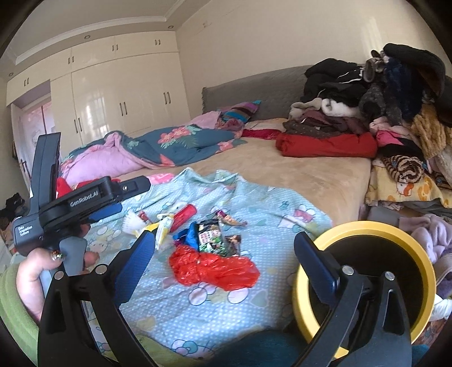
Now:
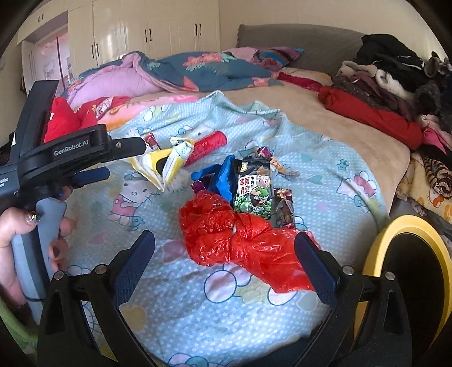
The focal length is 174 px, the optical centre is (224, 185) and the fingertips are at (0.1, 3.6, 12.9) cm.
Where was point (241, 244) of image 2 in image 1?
[202, 268]
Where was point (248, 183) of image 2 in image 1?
[206, 236]
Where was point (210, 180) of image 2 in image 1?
[185, 238]
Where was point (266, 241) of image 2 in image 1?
[217, 265]
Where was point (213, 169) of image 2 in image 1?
[186, 232]
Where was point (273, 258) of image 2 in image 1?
[221, 273]
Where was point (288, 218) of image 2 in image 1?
[234, 252]
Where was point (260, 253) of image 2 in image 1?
[214, 271]
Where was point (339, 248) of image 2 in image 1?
[279, 264]
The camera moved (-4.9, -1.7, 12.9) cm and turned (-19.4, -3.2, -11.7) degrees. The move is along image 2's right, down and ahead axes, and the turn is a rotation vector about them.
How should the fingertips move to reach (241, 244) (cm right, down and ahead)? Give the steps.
Match in image 1: (202, 268)
Lens distortion: too large to triangulate
Estimated depth ≈ 13.8 cm
Right of the camera ≈ 1.4 cm
Down from the camera ≈ 4.9 cm
From the fingertips = (right, down, depth) − fingertips = (1.4, 4.9, 13.8) − (0.1, 3.6, 12.9) = (1.3, 1.3, 0.9) cm
Between the fingers? maybe
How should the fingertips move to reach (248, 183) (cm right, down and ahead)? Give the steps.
Match in image 1: (206, 236)
Lens distortion: too large to triangulate
Estimated depth ≈ 18.7 cm
Right of the camera = (x − centre x) × depth ÷ focal length = (248 − 224) × 18.7 ÷ 174 = 2.6 cm
Down from the camera = (y − centre y) × depth ÷ focal length = (183 − 185) × 18.7 ÷ 174 = -0.2 cm
From the fingertips = (right, down, depth) − fingertips = (2.6, -0.2, 18.7) − (0.1, 3.6, 12.9) = (2.5, -3.8, 5.8) cm
Between the fingers? no
